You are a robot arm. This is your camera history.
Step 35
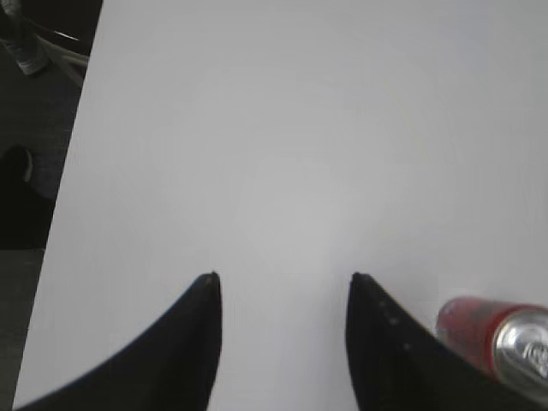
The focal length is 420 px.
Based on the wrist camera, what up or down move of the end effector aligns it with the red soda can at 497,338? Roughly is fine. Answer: Down: 0.09 meters.
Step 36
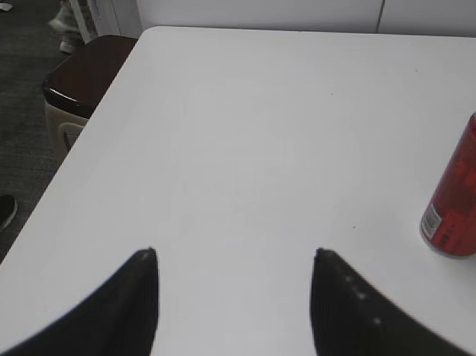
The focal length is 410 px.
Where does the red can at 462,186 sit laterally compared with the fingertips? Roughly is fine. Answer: Right: 0.17 meters.
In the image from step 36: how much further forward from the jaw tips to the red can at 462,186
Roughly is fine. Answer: Around 0.19 meters.
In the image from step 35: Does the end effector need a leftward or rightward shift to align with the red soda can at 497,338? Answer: Right.
